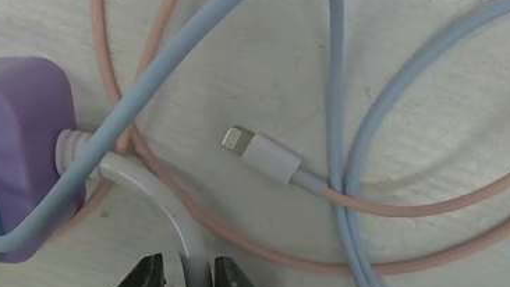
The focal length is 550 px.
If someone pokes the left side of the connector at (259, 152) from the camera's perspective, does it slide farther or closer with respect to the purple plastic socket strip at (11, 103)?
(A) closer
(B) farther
B
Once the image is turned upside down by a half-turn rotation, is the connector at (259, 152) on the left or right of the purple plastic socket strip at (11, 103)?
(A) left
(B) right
A
